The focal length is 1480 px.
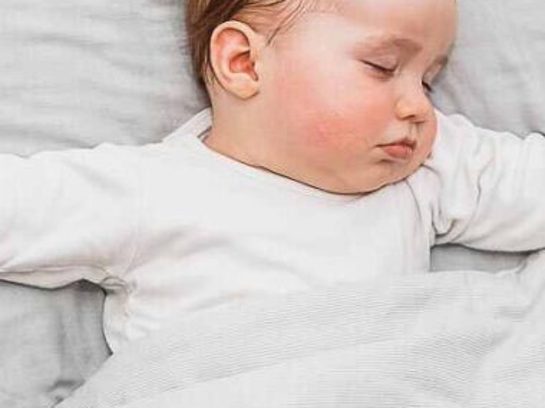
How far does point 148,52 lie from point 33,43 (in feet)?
0.34

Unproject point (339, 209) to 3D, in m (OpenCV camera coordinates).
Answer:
(0.06, 0.01, 1.30)

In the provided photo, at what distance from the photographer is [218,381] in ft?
3.69

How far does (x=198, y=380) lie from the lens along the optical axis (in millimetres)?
1149

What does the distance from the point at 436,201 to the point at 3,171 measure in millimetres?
385

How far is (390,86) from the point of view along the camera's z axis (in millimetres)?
1252

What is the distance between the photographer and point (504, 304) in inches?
48.5

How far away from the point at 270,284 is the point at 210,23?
24 centimetres

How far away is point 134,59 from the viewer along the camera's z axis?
1.32 m

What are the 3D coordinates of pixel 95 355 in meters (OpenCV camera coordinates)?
(-0.15, 0.13, 1.31)

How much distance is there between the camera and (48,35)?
128cm

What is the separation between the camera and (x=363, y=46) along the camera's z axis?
1235 millimetres

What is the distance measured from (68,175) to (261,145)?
17 cm

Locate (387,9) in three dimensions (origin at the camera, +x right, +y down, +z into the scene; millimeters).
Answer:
(97, -164, 1239)

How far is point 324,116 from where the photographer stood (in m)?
1.24

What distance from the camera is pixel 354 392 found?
1.11 metres

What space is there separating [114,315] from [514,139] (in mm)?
393

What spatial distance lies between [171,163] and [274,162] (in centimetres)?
9
